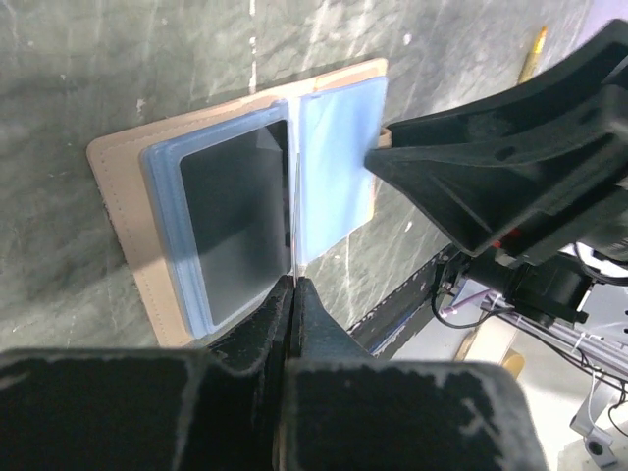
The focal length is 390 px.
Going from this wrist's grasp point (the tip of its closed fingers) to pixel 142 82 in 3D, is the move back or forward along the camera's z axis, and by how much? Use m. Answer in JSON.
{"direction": "back", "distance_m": 0.026}

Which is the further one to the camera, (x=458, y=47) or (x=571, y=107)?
(x=458, y=47)

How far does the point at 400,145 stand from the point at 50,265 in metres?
0.187

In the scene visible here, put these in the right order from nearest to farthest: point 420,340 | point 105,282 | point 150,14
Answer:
point 150,14
point 105,282
point 420,340

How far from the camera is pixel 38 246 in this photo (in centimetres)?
11.9

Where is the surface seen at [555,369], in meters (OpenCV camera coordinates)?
(0.606, 0.328, 0.948)

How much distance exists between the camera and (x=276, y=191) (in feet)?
0.600

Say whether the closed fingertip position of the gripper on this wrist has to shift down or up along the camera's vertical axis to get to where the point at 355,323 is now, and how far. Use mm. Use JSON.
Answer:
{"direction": "down", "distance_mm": 57}

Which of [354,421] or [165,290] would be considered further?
[165,290]

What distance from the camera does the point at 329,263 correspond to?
0.261 metres

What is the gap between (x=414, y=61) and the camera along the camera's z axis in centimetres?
23.9

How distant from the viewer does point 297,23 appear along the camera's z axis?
0.159 metres

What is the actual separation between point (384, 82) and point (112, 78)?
145mm

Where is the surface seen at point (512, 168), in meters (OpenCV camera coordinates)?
(0.090, -0.031, 0.171)

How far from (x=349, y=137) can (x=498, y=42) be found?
0.221 meters

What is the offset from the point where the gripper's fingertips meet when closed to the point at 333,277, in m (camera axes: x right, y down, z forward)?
(0.013, 0.009, 0.124)

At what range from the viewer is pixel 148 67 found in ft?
0.401

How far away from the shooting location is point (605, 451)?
734 mm

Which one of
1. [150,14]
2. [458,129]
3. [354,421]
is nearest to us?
[354,421]

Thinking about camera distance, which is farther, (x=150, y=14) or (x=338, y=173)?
(x=338, y=173)

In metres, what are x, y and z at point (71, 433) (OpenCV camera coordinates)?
(-0.019, 0.015, 0.030)

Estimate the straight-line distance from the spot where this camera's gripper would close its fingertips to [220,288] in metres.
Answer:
0.055

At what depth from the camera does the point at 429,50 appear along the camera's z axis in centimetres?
24.6

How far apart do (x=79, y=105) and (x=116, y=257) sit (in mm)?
54

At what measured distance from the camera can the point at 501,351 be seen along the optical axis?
35.51 inches

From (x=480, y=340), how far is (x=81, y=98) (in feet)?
3.141

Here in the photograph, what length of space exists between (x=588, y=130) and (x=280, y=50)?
12.1 cm
